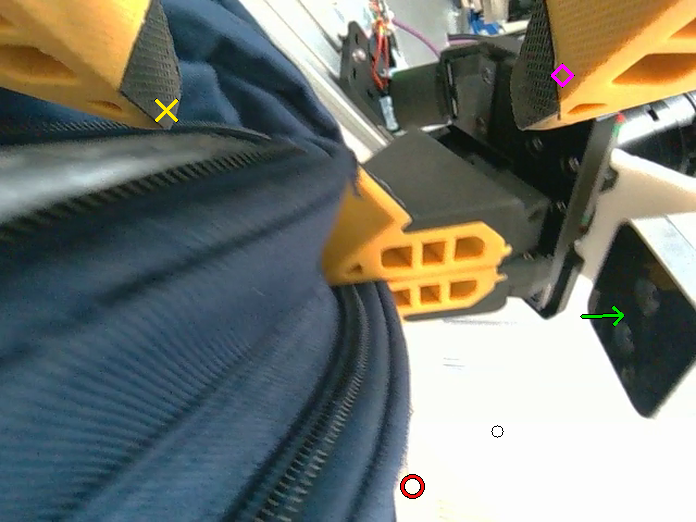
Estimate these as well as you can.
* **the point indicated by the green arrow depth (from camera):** 13 cm
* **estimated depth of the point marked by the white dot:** 65 cm
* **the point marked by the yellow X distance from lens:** 9 cm
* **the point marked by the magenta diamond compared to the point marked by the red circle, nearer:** the point marked by the magenta diamond
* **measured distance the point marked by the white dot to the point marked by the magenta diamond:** 67 cm
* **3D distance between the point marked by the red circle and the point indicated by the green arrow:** 47 cm
